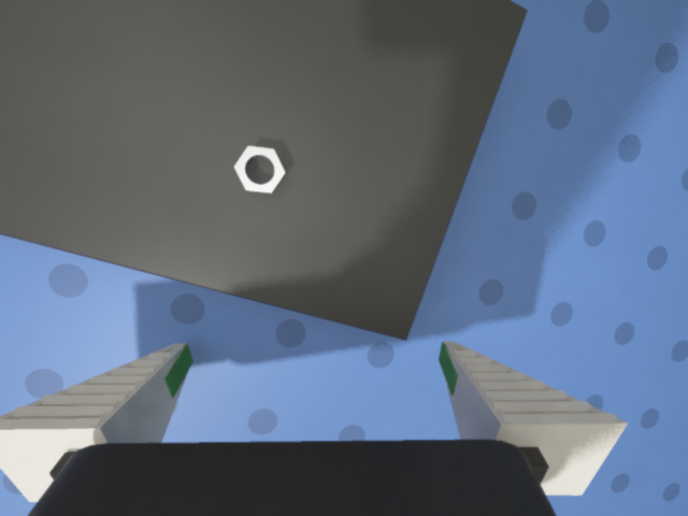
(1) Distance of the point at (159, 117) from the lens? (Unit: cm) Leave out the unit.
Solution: 9.3
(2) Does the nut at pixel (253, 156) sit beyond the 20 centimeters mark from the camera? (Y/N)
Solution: N
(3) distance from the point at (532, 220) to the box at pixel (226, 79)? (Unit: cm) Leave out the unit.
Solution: 14.4
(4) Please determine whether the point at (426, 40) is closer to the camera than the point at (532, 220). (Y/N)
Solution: Y
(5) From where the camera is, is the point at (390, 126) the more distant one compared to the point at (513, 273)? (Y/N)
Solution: N
